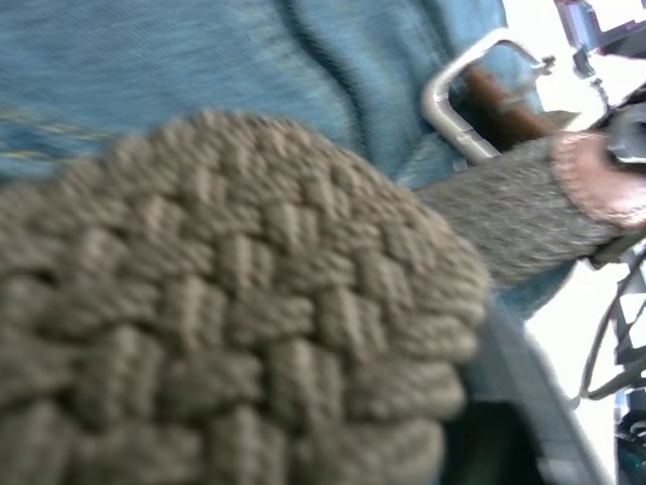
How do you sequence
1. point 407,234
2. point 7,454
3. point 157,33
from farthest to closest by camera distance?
point 157,33
point 407,234
point 7,454

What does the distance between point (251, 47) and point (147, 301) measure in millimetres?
102

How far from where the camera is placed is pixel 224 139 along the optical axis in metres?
0.064

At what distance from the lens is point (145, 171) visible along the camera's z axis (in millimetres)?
58

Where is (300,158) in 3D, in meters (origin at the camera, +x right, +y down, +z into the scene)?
(-0.003, -0.011, 0.064)

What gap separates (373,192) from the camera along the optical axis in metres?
0.065

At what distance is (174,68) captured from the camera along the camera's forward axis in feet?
0.356

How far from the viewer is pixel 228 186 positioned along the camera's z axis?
2.31 inches

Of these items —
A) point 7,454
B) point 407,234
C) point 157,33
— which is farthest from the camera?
point 157,33

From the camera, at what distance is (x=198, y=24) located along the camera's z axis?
0.382ft

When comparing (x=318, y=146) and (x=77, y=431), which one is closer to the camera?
(x=77, y=431)

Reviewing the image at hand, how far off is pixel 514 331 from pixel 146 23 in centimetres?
9.8

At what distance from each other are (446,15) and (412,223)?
199mm

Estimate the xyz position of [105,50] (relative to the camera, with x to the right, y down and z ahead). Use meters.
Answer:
(-0.045, -0.040, 0.098)

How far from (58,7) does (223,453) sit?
91 millimetres

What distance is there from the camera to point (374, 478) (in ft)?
0.136

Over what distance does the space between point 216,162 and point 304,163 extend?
0.037ft

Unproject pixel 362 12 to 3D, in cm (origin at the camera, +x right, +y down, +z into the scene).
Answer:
(1.4, -8.5, 17.6)

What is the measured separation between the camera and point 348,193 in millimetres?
63

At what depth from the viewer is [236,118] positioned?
6.8 centimetres

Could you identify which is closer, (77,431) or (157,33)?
(77,431)

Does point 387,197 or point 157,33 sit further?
point 157,33
